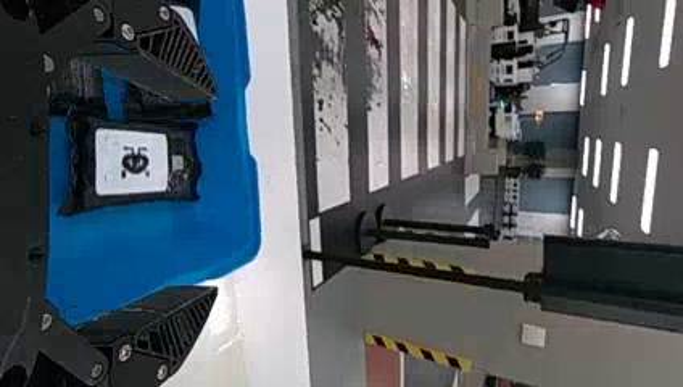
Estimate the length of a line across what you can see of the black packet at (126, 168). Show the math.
Physical size ≈ 12.2 cm
Edge pixels: (71, 164), (198, 174)
Size in the image = √((198 − 71)² + (174 − 164)²) = 127 px
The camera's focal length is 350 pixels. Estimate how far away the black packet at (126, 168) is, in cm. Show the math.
Depth = focal length × physical size ÷ size in the image = 350 × 12.2 ÷ 127 = 33.6 cm
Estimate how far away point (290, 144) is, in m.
0.58
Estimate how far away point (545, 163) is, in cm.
1150.0
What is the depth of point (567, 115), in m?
10.98
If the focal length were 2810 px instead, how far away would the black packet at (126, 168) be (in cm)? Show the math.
Depth = focal length × physical size ÷ size in the image = 2810 × 12.2 ÷ 127 = 269.9 cm
